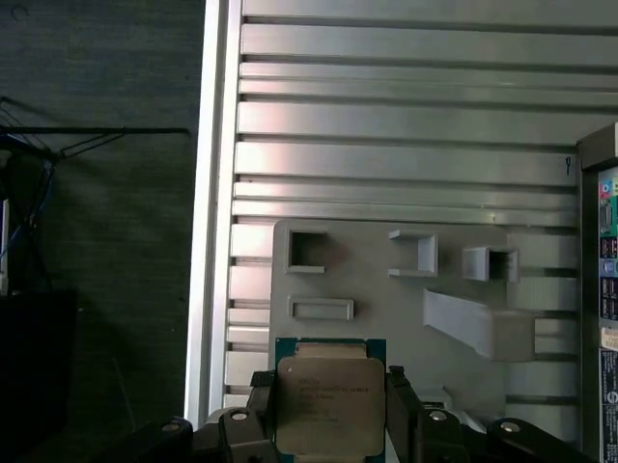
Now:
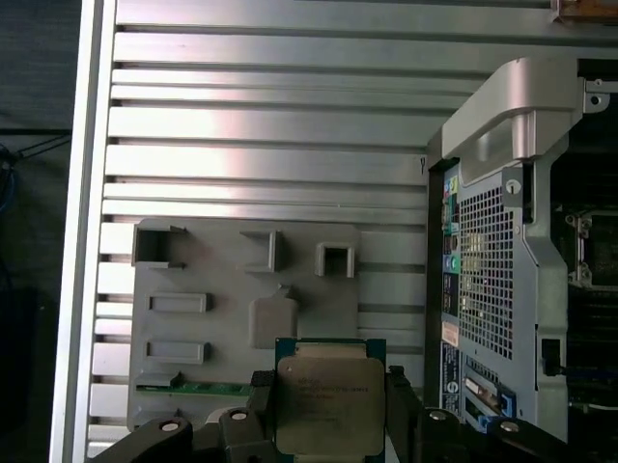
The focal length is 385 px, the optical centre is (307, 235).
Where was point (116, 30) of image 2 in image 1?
[243, 21]
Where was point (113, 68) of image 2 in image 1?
[241, 61]
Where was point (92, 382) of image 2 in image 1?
[224, 393]
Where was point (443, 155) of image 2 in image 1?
[616, 155]
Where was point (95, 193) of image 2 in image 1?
[224, 193]
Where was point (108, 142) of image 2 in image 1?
[237, 139]
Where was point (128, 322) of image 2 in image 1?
[263, 329]
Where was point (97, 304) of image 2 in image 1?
[228, 310]
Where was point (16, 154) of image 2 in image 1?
[58, 153]
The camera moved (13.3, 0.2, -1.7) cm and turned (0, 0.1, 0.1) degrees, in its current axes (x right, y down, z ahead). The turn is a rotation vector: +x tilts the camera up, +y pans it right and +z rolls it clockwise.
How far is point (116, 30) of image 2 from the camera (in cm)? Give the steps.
Match in image 1: (243, 21)
Lens distortion: small
With the camera's turn undone = (243, 21) rotated by (0, -0.1, -0.1) degrees = (242, 21)
Parallax in x = 242 - 116 = 126 px
Pixels from centre = 242 - 307 = -65 px
Depth = (focal length · move right - pixels from centre · move ahead) / parallax = (385 · 13.3 - (-65) · (-1.7)) / 126 = (5120.5 - 110.5) / 126 = 5010 / 126 = 39.8 cm
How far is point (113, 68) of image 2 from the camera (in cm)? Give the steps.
Match in image 1: (241, 61)
Lens distortion: small
With the camera's turn undone = (241, 61) rotated by (0, -0.1, -0.1) degrees = (240, 61)
Parallax in x = 240 - 113 = 127 px
Pixels from centre = 240 - 307 = -67 px
Depth = (focal length · move right - pixels from centre · move ahead) / parallax = (385 · 13.3 - (-67) · (-1.7)) / 127 = (5120.5 - 113.9) / 127 = 5006.6 / 127 = 39.4 cm
